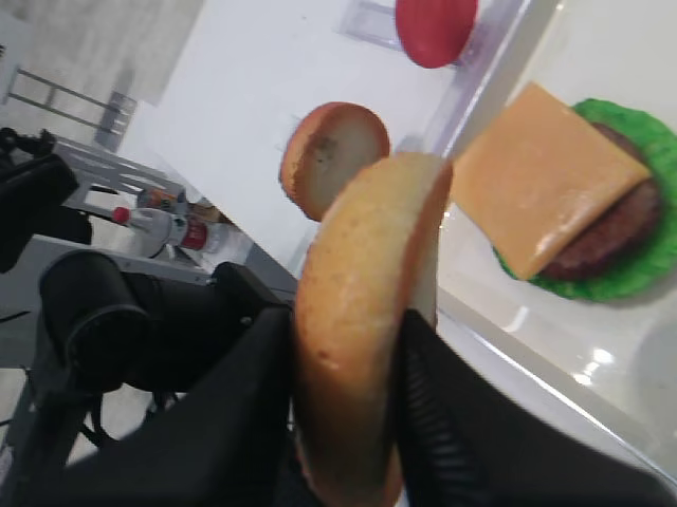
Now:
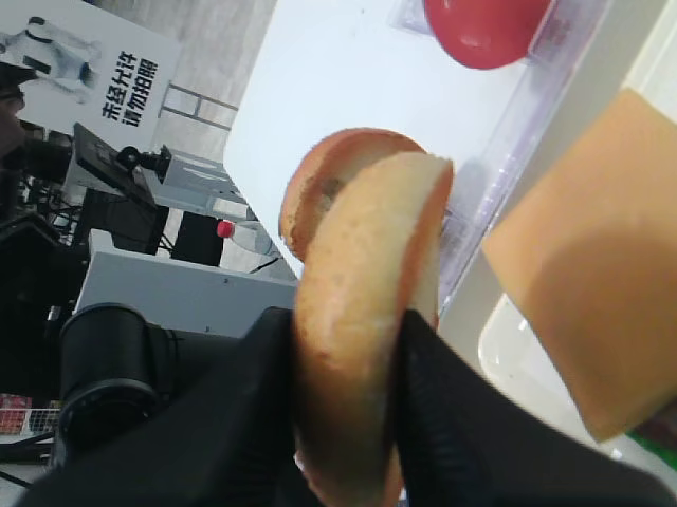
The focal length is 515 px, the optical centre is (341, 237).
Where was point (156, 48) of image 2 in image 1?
[5, 29]
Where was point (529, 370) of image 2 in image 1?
[459, 270]
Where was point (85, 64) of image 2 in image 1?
out of view
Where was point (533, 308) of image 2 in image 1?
[477, 214]
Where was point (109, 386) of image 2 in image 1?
[114, 310]
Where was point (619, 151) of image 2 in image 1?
[527, 117]
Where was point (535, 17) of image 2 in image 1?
[463, 36]
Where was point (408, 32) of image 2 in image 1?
[351, 37]
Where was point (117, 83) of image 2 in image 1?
out of view
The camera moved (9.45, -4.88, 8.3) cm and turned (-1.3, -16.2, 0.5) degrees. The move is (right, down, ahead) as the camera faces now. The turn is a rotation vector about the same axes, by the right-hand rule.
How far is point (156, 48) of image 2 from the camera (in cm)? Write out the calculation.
Match in image 1: (5, 29)
Lens distortion: small
With the camera's turn undone = (5, 29) rotated by (1.3, 16.2, -0.5) degrees = (181, 44)
Disparity in x = 181 - 156 = 25 px
Pixels from centre = 181 - 341 = -160 px
Depth = (focal length * move right - pixels from centre * move ahead) / disparity = (515 * 9.45 - (-160) * 8.3) / 25 = (4866.75 - (-1328)) / 25 = 6194.75 / 25 = 247.8 cm
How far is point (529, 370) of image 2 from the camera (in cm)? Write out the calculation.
Match in image 1: (459, 270)
Lens distortion: small
With the camera's turn undone = (459, 270) rotated by (1.3, 16.2, -0.5) degrees = (628, 259)
Disparity in y = 259 - 370 = -111 px
Pixels from centre = 259 - 237 = 22 px
Depth = (focal length * move down - pixels from centre * move ahead) / disparity = (515 * (-4.88) - 22 * 8.3) / (-111) = (-2513.2 - 182.6) / (-111) = -2695.8 / (-111) = 24.3 cm
